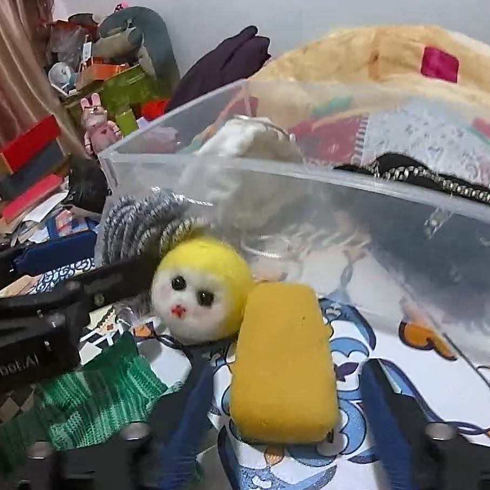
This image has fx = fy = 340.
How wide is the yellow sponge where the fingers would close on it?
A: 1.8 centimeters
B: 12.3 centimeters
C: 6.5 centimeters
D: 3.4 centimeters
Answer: D
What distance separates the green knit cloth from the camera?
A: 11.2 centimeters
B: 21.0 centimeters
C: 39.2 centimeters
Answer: A
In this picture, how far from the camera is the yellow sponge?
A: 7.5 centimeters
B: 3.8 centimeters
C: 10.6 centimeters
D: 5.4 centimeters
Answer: C
